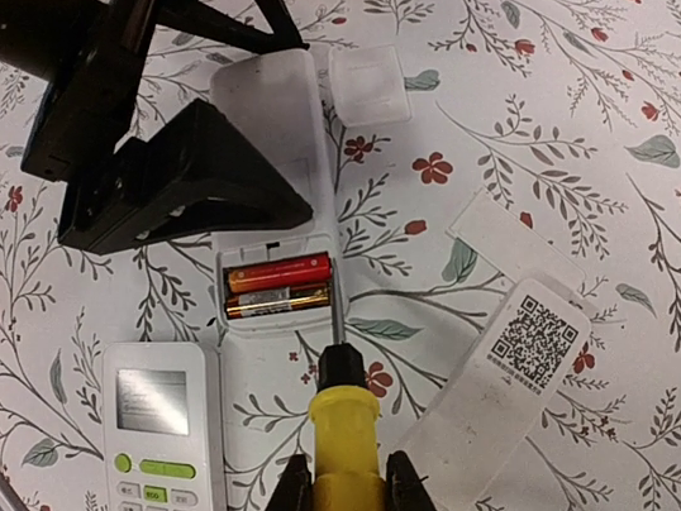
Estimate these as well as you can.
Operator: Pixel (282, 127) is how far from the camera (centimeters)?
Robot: Somewhere near 18.5 cm.
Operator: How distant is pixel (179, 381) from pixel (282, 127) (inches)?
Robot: ~4.6 in
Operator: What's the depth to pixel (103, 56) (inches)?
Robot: I'd estimate 3.1 in.
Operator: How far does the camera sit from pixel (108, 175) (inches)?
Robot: Approximately 4.2 in.
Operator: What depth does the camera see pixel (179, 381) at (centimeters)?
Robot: It's about 16.4 cm away.
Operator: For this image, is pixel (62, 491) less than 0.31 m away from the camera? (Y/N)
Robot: Y
